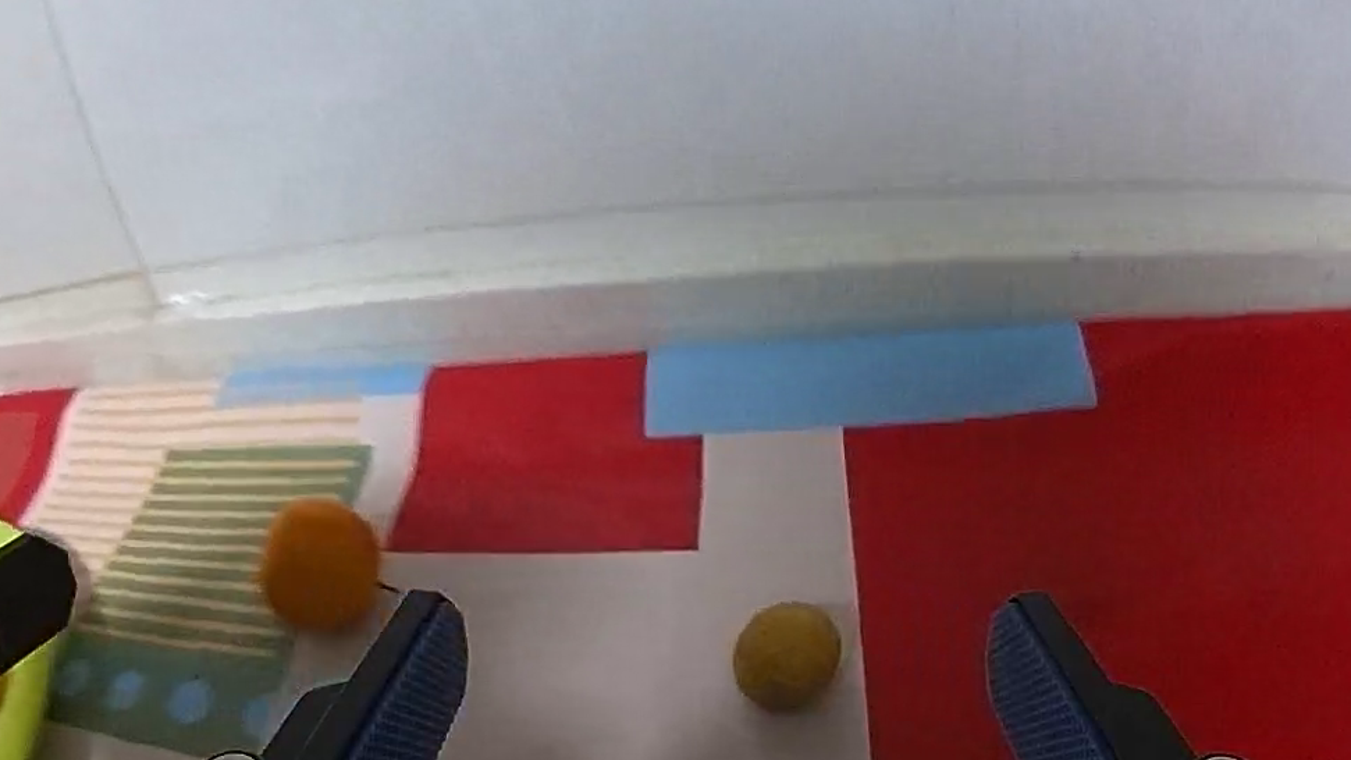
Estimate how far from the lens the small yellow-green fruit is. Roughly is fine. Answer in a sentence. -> The camera is separated from the small yellow-green fruit by 20 centimeters.
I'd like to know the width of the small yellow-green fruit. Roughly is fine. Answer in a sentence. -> From the image, the width of the small yellow-green fruit is estimated at 3 centimeters.
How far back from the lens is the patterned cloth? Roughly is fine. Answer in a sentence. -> The camera depth at the patterned cloth is 24 centimeters.
